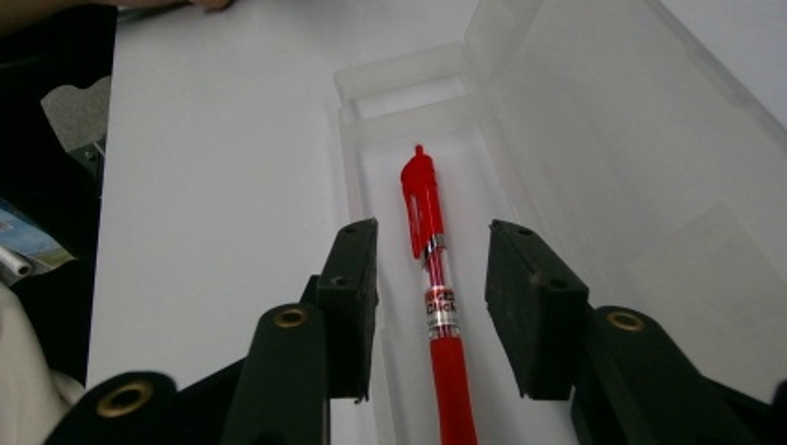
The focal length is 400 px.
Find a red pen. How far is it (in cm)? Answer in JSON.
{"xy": [418, 182], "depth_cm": 18.3}
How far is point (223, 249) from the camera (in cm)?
19.3
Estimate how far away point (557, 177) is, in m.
0.177
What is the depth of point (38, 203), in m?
0.428
